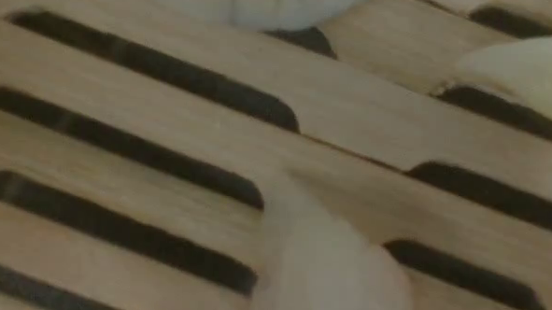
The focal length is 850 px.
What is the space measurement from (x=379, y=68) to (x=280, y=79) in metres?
0.02

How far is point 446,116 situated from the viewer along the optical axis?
0.14 metres

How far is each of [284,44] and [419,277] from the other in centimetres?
4.4

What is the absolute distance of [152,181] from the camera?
0.14 metres

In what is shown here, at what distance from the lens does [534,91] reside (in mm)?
127

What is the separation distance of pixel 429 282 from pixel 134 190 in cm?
5.1

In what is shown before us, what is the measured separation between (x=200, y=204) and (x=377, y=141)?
0.101 feet

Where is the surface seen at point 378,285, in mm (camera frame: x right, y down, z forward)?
(15, 20, 126)

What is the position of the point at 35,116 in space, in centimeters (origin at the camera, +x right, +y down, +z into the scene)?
(-4.0, -0.6, 14.5)

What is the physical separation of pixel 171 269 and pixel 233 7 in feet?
0.14

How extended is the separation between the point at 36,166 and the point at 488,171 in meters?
0.07

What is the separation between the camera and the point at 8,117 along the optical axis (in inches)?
5.69

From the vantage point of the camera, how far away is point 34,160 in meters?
0.14

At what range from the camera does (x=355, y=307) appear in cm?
12.4

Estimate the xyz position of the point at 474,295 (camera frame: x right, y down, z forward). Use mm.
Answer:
(32, 23, 134)

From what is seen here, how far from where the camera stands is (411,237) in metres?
0.14

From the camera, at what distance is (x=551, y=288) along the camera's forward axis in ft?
0.44

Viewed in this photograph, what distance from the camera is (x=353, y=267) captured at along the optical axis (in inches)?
4.94
